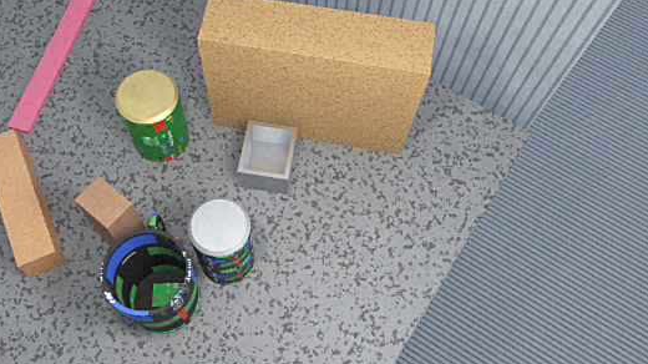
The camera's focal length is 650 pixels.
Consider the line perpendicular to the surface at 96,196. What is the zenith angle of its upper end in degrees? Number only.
0
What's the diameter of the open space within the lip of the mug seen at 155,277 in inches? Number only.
3.2
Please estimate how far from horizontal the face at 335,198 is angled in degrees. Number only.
0
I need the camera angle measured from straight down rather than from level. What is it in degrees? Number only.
24
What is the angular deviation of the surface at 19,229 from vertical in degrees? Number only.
90
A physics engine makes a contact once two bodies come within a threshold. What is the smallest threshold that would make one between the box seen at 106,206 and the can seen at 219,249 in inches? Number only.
2.3
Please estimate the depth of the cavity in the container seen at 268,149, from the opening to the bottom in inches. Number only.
1.6
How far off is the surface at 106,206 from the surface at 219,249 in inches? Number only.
5.0
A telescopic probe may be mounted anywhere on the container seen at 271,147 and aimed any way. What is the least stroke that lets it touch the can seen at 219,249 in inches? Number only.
2.5
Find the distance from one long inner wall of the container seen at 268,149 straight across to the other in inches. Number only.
2.0
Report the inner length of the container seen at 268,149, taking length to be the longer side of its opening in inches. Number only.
2.4
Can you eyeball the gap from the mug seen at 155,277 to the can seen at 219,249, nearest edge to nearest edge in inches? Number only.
0.3
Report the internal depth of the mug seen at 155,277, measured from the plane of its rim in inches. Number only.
4.6
